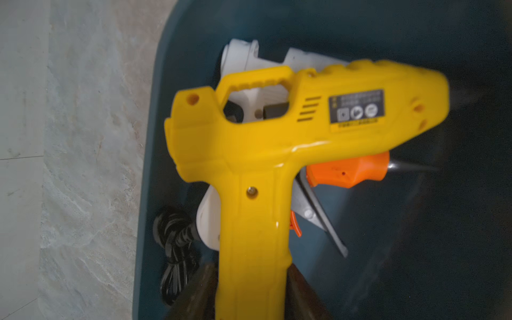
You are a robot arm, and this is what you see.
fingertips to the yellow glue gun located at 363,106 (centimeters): 8.8
